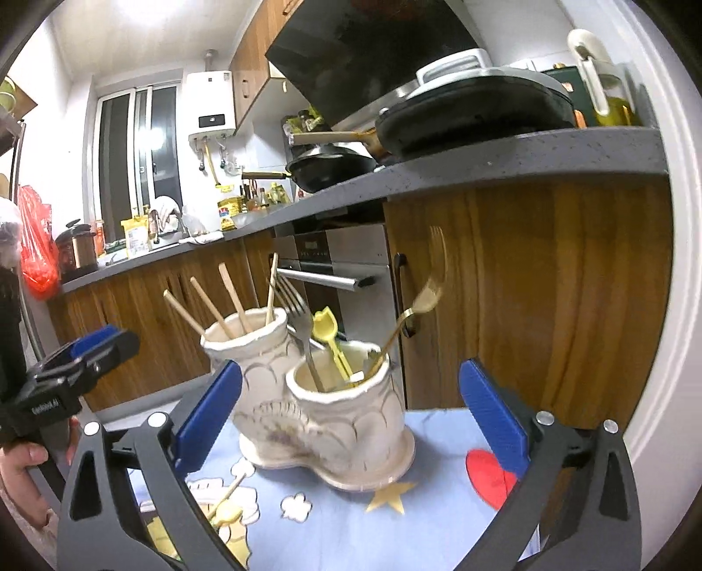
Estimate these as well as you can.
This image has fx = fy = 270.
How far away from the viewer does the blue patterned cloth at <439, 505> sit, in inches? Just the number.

6.3

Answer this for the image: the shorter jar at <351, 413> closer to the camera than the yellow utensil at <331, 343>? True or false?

true

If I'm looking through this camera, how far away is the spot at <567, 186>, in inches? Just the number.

7.9

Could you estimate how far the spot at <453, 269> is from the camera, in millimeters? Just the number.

371

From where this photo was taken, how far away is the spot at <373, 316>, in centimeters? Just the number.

56.9

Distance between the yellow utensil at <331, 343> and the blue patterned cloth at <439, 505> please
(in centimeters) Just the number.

17.4

